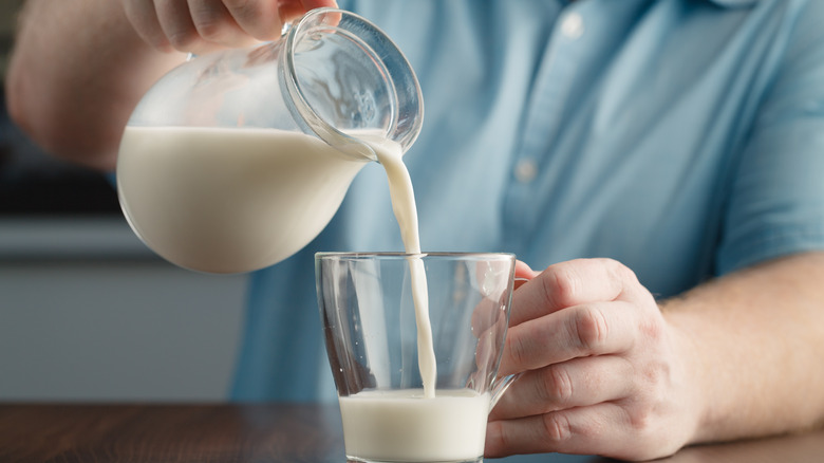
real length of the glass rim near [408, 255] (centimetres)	8.4
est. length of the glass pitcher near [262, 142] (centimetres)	15.0
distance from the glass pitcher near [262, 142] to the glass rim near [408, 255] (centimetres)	10.4
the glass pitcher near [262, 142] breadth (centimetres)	9.8
